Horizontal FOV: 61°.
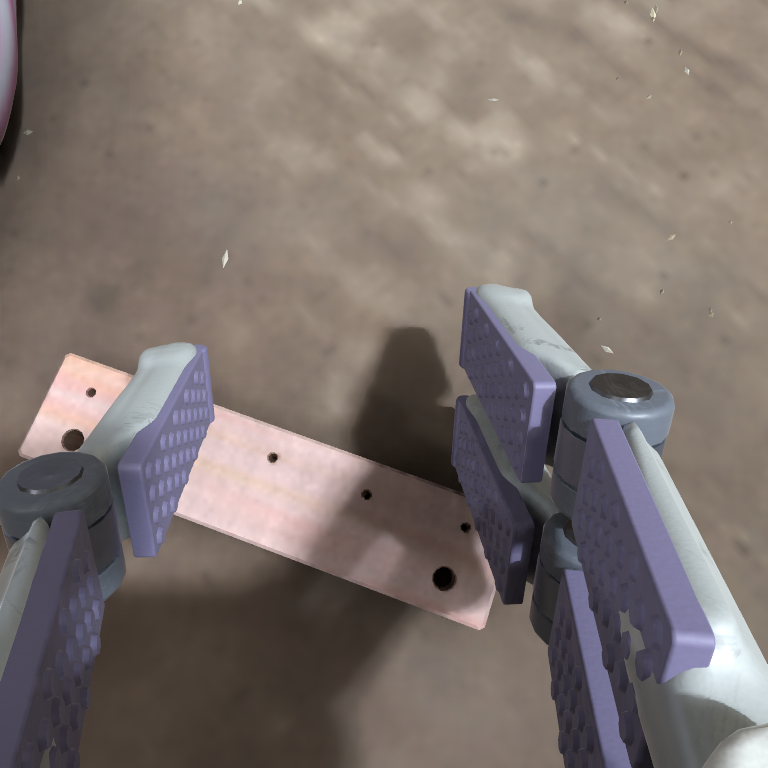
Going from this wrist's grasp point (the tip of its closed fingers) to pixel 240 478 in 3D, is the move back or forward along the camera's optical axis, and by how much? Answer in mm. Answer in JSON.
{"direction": "forward", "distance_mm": 25}

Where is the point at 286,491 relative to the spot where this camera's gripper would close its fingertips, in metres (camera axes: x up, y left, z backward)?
(-0.019, 0.014, -0.024)

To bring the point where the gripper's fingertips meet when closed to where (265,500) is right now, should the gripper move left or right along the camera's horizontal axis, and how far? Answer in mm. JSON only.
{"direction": "left", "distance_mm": 19}

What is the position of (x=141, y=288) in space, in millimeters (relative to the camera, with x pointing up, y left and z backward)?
(27, 67, -179)

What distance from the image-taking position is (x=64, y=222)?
0.606 feet

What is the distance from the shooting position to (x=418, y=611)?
6.20 inches

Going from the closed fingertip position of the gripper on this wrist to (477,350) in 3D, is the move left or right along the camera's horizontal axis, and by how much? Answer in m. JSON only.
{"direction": "right", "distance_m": 0.028}

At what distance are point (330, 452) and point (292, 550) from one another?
0.024 metres

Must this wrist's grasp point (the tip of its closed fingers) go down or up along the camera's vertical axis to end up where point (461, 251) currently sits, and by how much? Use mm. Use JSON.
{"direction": "up", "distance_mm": 44}

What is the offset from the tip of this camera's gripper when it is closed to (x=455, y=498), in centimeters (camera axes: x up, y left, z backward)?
(-2.0, -2.7, -2.3)

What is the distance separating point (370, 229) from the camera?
18.2 centimetres

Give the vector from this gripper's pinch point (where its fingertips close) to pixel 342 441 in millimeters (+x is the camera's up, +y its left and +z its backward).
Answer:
(-8, 1, -38)

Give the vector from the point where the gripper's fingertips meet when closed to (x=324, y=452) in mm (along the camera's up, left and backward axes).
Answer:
(-10, 5, -26)

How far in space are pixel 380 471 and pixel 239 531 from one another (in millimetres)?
36

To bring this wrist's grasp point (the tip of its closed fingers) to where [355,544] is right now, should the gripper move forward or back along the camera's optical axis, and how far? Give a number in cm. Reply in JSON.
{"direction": "forward", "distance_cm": 2.1}

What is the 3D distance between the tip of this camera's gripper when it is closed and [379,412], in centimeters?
4.0

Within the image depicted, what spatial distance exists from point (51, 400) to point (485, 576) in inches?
4.50

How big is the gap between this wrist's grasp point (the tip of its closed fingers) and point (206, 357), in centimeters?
3.2

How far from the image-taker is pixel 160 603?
0.159 m

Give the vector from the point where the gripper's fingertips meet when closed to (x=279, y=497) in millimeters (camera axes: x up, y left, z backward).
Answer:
(-20, 15, -24)
